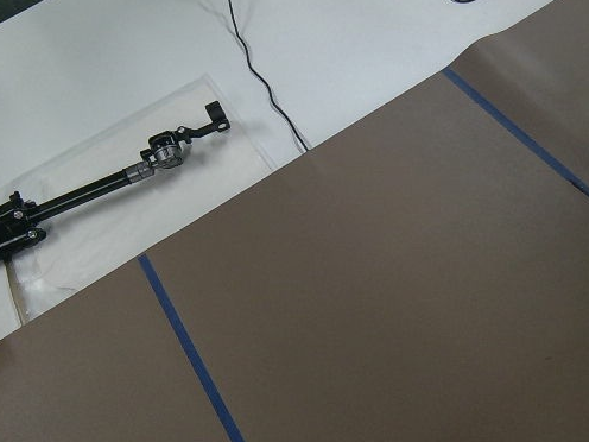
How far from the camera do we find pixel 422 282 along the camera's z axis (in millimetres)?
518

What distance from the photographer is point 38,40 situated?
99.6 centimetres

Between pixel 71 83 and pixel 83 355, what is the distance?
0.532 meters

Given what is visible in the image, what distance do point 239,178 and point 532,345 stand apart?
438mm

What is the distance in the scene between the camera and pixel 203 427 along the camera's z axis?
0.491 m

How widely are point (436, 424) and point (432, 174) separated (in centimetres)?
25.5

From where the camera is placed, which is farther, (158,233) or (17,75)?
(17,75)

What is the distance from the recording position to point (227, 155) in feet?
2.567

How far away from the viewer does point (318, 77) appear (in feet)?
2.705

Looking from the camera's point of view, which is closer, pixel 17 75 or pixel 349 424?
pixel 349 424

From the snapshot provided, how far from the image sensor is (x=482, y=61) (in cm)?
63.8

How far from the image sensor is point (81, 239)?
2.489 feet

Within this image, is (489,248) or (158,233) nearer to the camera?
(489,248)

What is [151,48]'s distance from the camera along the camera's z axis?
930 mm

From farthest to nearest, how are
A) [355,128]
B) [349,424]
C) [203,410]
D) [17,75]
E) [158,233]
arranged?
[17,75] → [158,233] → [355,128] → [203,410] → [349,424]

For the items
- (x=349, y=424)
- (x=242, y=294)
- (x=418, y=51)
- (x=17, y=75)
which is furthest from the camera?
(x=17, y=75)

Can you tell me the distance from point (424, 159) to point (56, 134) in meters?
0.577

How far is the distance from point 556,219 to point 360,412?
26.3 cm

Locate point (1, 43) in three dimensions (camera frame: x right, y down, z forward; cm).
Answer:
(-51.3, -31.1, 101.4)

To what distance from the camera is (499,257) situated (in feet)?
1.684

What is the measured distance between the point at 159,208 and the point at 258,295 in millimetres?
272

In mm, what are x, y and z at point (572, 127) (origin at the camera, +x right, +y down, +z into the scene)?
(292, -98, 568)

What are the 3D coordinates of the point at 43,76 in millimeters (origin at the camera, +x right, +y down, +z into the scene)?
(-412, -237, 945)
